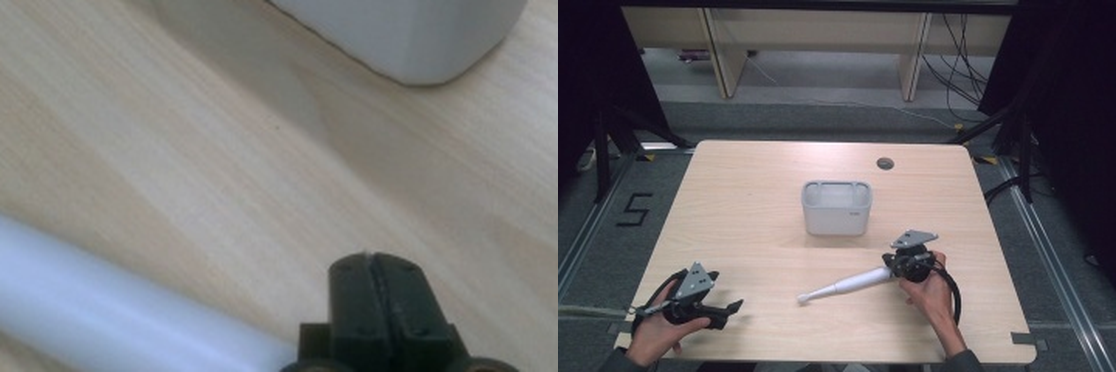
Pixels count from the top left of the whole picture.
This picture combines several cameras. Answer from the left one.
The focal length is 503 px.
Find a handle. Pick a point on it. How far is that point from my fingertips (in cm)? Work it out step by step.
Where the fingertips would meet: pixel (363, 290), depth: about 11.2 cm
Handle: pixel (70, 308), depth: about 11.7 cm
Forward = object depth - fingertip depth = 11.7 - 11.2 = 0.5 cm
Right of the fingertips: about -6.8 cm
Down from the fingertips: about 0.5 cm
Distance = sqrt(forward^2 + right^2 + down^2) = sqrt(0.5^2 + (-6.8)^2 + 0.5^2) = 6.8 cm
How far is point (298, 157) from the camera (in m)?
0.157
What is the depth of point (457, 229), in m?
0.148
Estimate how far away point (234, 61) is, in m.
0.174
